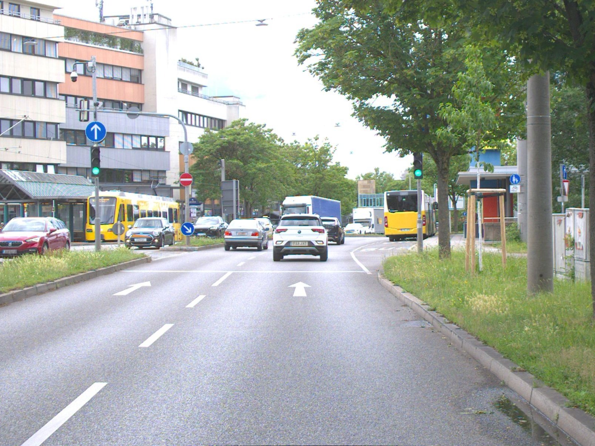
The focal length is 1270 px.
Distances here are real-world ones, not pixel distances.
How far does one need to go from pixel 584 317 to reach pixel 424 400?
539 centimetres

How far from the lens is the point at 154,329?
1640 centimetres

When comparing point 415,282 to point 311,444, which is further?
point 415,282

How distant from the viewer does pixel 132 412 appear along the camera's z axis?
957 cm

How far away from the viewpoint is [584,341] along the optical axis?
40.2 feet

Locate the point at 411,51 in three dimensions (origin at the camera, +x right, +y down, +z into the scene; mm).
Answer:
(2670, -3999, 29910)

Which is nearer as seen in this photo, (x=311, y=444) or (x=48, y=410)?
(x=311, y=444)

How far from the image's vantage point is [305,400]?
33.8 feet

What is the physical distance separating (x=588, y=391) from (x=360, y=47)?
21607 millimetres

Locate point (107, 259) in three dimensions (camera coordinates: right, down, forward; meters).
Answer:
(-4.81, 0.93, 32.27)

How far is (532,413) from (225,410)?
2420 millimetres

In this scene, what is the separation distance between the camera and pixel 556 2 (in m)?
15.4

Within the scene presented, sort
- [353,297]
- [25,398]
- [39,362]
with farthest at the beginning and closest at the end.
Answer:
[353,297] > [39,362] > [25,398]

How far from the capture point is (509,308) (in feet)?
52.8

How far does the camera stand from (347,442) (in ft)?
27.8

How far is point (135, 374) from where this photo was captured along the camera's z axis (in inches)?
466

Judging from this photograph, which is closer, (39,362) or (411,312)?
(39,362)

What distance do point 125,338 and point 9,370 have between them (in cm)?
337

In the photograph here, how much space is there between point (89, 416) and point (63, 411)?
1.07 feet

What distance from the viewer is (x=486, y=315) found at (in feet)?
50.7

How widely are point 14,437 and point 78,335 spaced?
6.96 metres

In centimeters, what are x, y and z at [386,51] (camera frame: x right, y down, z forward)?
(211, -405, 3021)

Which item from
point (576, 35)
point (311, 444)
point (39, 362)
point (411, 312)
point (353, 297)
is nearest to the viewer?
point (311, 444)
